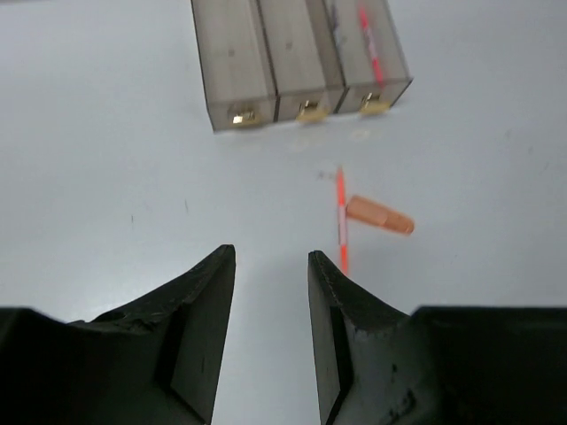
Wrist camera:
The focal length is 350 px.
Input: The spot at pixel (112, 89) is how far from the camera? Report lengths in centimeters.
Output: 43.9
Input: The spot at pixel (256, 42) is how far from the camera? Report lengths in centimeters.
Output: 46.8
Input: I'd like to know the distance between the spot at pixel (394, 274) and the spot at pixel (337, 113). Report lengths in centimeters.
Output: 21.6
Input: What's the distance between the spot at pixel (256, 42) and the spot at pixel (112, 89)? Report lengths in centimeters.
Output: 19.9
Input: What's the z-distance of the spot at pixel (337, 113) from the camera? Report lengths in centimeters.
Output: 45.2
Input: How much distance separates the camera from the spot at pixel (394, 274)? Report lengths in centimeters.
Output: 41.8
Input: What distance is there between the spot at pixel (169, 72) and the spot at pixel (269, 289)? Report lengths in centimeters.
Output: 30.6
